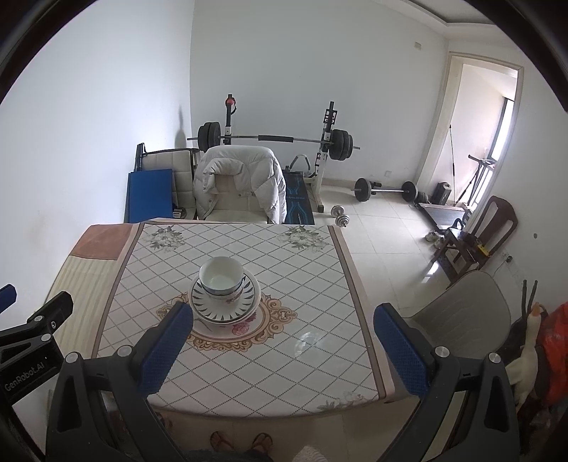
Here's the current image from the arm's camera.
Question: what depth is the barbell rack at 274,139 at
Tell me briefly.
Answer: Close to 6.1 feet.

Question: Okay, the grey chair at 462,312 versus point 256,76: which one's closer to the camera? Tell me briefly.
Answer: The grey chair at 462,312, it seems.

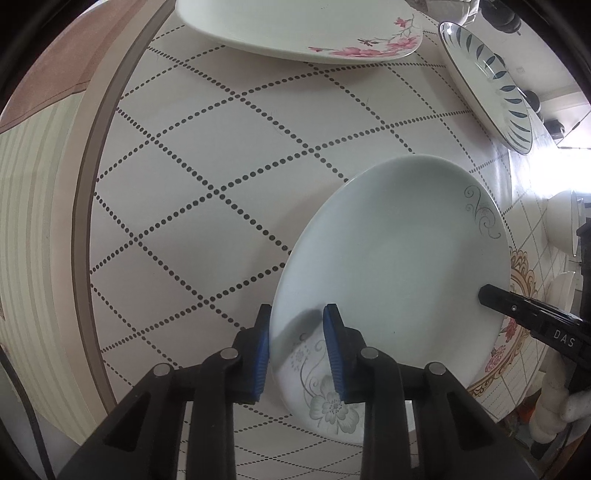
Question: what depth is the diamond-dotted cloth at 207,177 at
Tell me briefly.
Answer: Close to 0.4 feet.

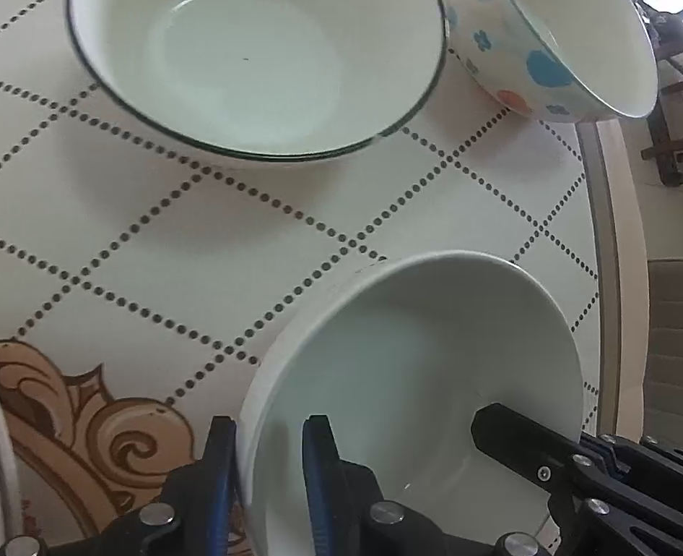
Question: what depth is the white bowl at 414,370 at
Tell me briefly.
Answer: Close to 0.5 feet.

